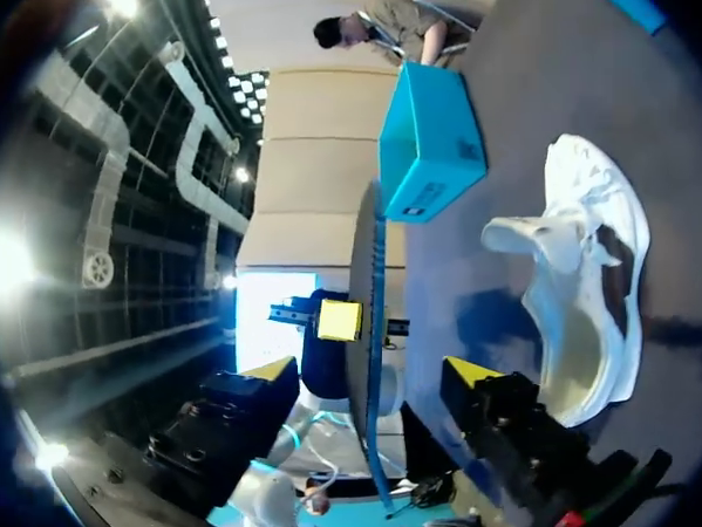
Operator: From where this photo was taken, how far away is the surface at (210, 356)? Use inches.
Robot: 202.5 inches
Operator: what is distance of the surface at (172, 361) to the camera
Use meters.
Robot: 3.933 meters
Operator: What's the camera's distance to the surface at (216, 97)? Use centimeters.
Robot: 407.0 centimeters
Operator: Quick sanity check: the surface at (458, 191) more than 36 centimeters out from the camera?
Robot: yep
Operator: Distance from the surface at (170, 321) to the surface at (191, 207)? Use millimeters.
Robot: 2453 millimeters
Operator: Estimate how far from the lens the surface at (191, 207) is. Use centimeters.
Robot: 453.4 centimeters
